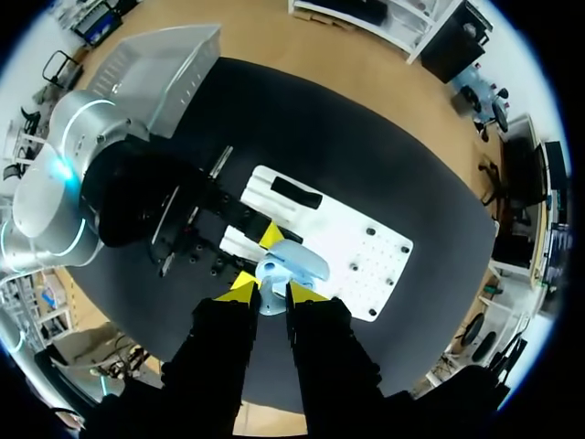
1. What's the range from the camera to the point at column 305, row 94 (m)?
0.280 meters
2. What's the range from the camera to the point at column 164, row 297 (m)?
0.281 meters
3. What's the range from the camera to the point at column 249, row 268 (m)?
0.158 meters
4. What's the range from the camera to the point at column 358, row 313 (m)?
0.280 meters
